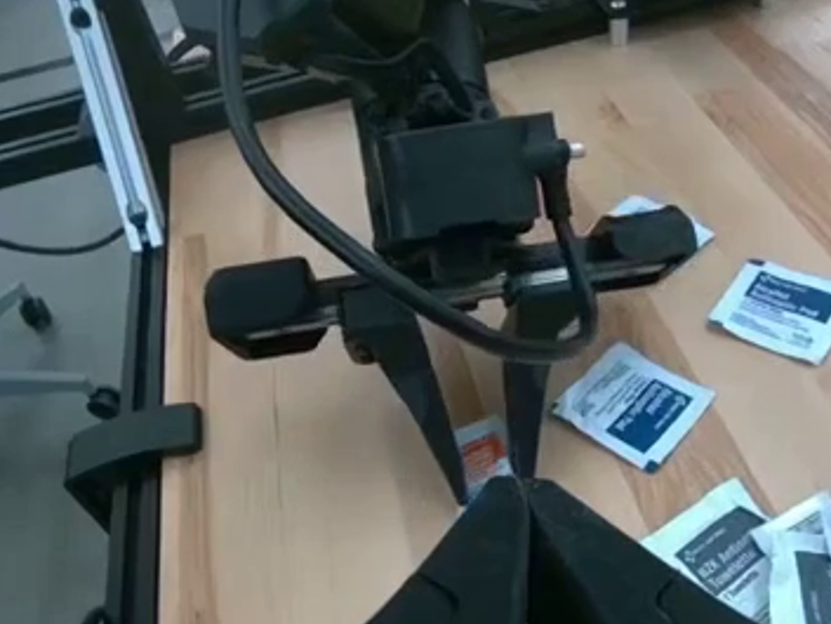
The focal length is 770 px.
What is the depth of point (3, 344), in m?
1.62
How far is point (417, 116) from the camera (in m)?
0.28
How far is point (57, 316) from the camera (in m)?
1.66
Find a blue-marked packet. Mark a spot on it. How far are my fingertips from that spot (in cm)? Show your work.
Where the fingertips would meet: at (524, 507), depth ≈ 10.9 cm
Blue-marked packet: at (634, 406), depth ≈ 31.7 cm
Ahead = object depth - fingertip depth = 31.7 - 10.9 = 20.8 cm
Right of the fingertips ≈ 6.6 cm
Down from the fingertips ≈ -0.7 cm
Total distance = √(ahead² + right² + down²) = √(20.8² + 6.6² + (-0.7)²) = 21.8 cm
